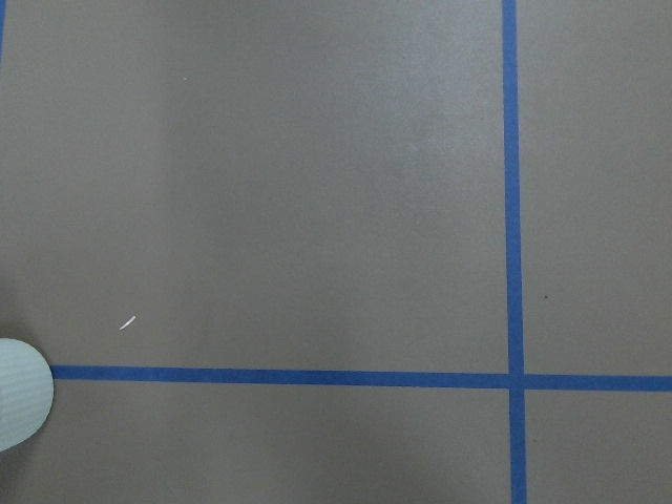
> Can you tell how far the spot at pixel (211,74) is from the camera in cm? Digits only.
36.6
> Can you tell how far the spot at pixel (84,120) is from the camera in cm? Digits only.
37.0
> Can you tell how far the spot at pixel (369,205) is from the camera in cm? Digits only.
34.7
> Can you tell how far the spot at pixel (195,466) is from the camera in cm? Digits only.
33.9
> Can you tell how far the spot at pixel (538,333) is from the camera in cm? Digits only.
33.0
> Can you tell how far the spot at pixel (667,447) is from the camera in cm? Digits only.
31.6
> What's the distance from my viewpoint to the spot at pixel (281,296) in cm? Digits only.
34.6
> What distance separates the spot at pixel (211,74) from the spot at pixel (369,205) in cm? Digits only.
15.6
